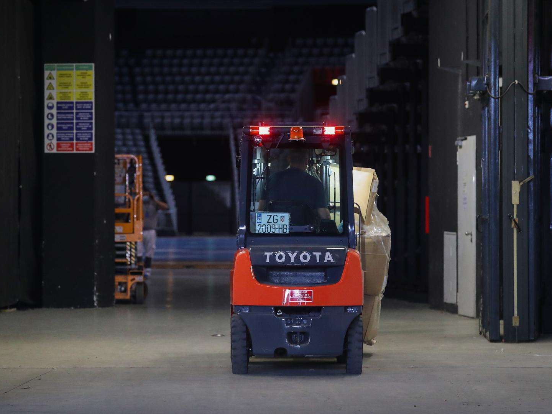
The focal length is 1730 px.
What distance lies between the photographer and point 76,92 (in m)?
23.2

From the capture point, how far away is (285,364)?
49.2 ft

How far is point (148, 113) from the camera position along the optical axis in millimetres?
65519

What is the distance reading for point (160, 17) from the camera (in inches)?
2914

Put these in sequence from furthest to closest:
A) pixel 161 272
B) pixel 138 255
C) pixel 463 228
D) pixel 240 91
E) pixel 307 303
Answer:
pixel 240 91, pixel 161 272, pixel 138 255, pixel 463 228, pixel 307 303

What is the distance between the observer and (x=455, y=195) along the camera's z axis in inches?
874

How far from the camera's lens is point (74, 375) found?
45.7ft

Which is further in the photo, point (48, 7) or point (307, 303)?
point (48, 7)

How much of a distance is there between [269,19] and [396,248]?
46.3 metres

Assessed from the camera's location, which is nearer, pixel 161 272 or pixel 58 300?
pixel 58 300

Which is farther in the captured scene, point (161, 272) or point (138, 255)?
point (161, 272)

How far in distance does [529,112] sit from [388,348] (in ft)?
9.00

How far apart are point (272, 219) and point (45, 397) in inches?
101

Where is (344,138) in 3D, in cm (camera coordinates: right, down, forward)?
(55, -55, 1395)

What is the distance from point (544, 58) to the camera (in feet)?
60.7

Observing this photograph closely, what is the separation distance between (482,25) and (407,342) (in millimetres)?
4474

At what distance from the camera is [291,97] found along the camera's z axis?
221 ft

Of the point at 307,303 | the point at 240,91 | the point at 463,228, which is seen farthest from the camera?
the point at 240,91

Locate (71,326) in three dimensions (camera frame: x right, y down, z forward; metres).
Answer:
(-2.36, 1.38, 19.90)

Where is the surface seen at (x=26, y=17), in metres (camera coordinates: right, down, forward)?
(-3.39, -2.57, 23.45)

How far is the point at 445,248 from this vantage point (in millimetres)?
22648

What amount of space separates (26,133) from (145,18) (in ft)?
168

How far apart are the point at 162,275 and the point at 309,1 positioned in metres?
32.6
